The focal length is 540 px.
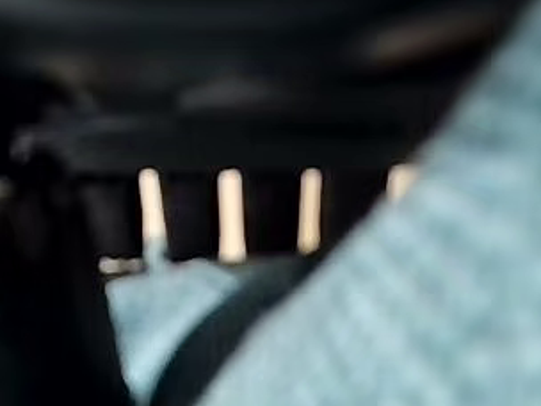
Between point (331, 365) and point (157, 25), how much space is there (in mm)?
42

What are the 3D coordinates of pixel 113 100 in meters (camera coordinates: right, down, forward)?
(-0.018, -0.011, 0.063)

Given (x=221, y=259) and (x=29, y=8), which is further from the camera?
(x=221, y=259)

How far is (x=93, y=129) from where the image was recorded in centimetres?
7.1

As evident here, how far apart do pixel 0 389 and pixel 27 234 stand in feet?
0.063

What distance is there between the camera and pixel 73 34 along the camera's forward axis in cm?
5.5

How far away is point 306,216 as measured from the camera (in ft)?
0.381

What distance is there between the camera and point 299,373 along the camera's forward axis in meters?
0.065

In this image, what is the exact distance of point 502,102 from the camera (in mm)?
63

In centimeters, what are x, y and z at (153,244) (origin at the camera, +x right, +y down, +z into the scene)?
(-2.8, 1.0, 12.9)

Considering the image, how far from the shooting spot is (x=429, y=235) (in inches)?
2.54

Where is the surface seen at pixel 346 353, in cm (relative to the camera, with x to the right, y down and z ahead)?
(0.9, 1.8, 6.3)

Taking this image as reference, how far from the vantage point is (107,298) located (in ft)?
0.261

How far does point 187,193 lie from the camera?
0.117 meters

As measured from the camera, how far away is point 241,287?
0.094m

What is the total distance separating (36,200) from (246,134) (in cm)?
2.7

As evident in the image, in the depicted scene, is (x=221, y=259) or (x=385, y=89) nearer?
(x=385, y=89)

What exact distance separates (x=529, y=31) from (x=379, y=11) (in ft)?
0.059

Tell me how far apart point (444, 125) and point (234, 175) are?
0.184ft
